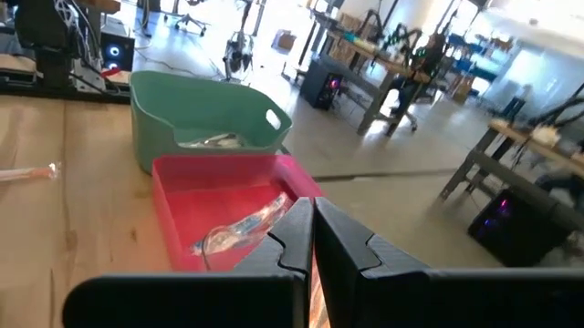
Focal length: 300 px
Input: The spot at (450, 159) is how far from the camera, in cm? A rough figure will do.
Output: It's roughly 379 cm from the lens.
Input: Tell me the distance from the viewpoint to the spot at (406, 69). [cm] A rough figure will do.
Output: It's about 314 cm away.
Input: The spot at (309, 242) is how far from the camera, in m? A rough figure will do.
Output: Estimated at 0.07 m.
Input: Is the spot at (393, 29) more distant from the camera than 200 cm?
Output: Yep.
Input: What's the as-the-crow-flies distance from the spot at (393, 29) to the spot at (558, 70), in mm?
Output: Looks like 2903 mm.
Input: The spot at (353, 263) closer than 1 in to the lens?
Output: Nope.
